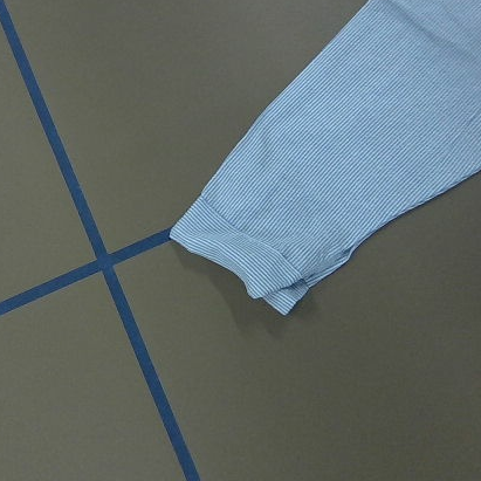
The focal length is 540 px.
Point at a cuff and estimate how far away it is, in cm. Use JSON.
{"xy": [269, 276], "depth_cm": 41.6}
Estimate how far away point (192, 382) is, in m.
0.43
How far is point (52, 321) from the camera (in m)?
0.45
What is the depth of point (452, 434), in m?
0.41
